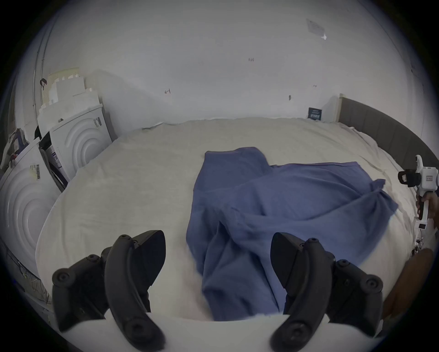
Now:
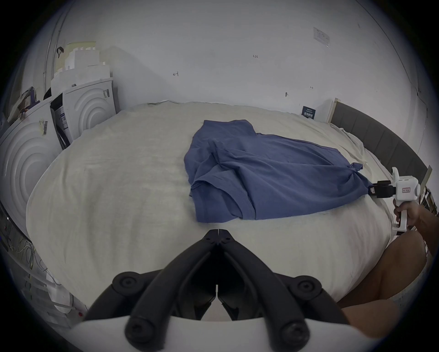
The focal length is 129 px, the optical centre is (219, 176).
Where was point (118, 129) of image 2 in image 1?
[110, 172]
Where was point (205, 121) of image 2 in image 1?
[206, 153]
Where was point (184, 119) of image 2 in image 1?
[181, 152]
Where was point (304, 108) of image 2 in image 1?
[310, 109]
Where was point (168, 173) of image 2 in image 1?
[171, 255]
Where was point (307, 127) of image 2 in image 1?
[320, 136]
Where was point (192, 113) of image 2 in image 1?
[190, 140]
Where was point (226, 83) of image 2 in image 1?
[223, 94]
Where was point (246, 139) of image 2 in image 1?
[261, 182]
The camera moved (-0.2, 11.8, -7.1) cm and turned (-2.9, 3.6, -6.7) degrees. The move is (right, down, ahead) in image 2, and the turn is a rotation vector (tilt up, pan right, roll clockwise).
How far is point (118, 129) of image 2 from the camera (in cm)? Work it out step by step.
Match in image 1: (110, 172)
Lens distortion: too large to triangulate
Depth by eye ≈ 43.1 cm
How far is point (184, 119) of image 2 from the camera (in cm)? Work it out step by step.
Match in image 1: (181, 152)
Lens distortion: too large to triangulate
Depth by eye ≈ 51.0 cm
